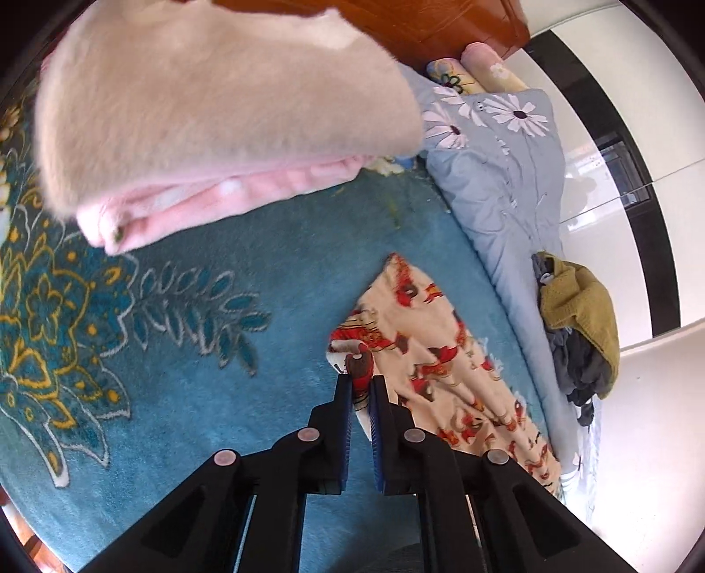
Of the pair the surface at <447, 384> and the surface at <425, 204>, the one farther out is the surface at <425, 204>.
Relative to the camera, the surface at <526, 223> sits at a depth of 65.4 centimeters.
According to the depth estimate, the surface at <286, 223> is 22.1 centimeters from the camera.
